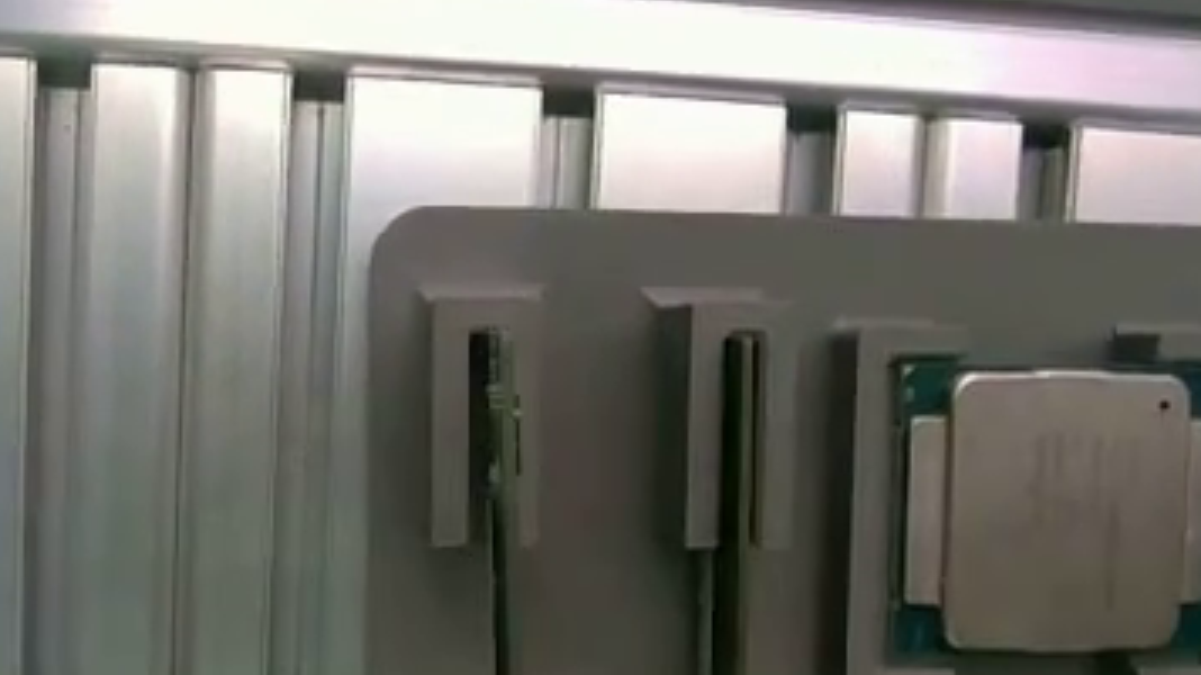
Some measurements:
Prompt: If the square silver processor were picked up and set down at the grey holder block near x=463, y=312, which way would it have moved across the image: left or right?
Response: left

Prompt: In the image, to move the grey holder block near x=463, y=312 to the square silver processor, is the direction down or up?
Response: down

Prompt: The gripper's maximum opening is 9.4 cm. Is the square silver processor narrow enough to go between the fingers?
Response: yes

